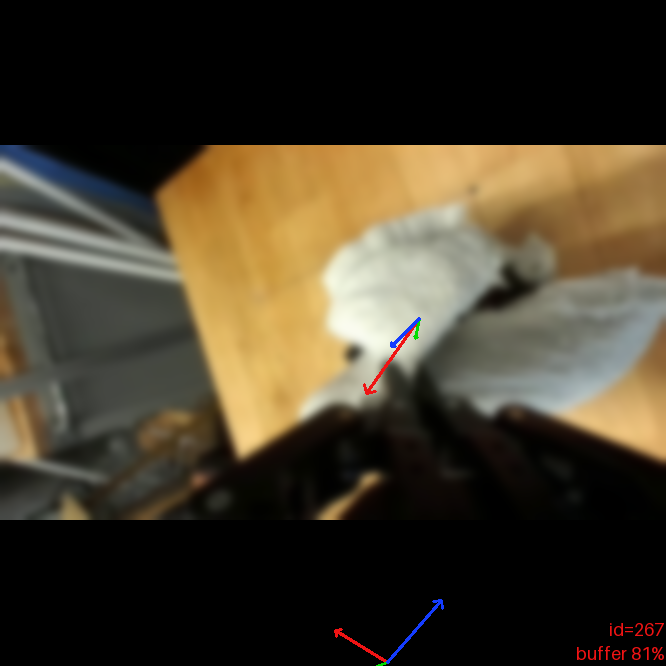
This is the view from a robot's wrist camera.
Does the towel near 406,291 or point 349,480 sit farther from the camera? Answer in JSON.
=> {"result": "towel near 406,291"}
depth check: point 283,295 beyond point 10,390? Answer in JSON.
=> {"result": false}
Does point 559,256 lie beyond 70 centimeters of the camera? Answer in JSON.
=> {"result": false}
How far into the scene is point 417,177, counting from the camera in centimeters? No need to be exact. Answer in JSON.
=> {"result_cm": 40}
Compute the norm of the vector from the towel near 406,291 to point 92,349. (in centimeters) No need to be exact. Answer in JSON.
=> {"result_cm": 107}
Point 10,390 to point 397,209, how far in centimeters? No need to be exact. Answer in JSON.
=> {"result_cm": 89}
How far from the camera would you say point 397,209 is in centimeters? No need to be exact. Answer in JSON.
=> {"result_cm": 41}
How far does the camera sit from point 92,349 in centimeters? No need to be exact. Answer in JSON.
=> {"result_cm": 101}
